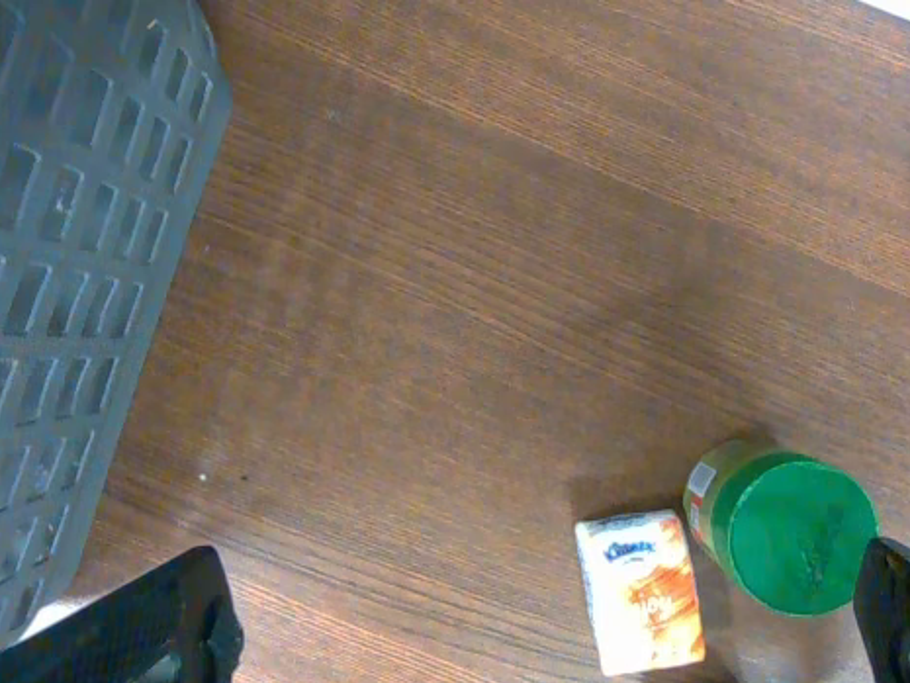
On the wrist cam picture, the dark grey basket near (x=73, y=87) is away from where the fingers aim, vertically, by 59 millimetres up.
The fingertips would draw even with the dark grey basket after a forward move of 164 millimetres.
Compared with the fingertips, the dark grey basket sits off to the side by 163 millimetres left.
